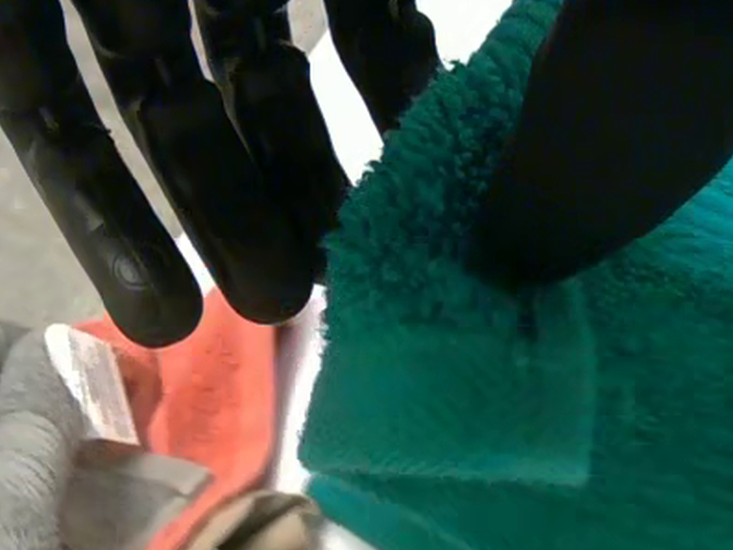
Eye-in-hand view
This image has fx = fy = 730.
I'd like the distance from the camera to the spot at pixel [17, 451].
About 0.20 meters from the camera.
Pick the farther one: the spot at pixel [91, 514] or the spot at pixel [325, 35].
Probably the spot at pixel [325, 35].
How far back from the lens is the spot at pixel [137, 539]?
I'd estimate 0.23 meters.
Distance of the spot at pixel [45, 430] from the lens?
0.21 meters from the camera.
The spot at pixel [30, 364] is how far from the camera?
Somewhere near 0.25 meters.
camera to the spot at pixel [250, 353] distance pls
It's about 0.29 meters away.
I need the actual distance from the spot at pixel [45, 430] to the spot at pixel [91, 514], not the on-screen one.
Roughly 0.03 meters in a straight line.
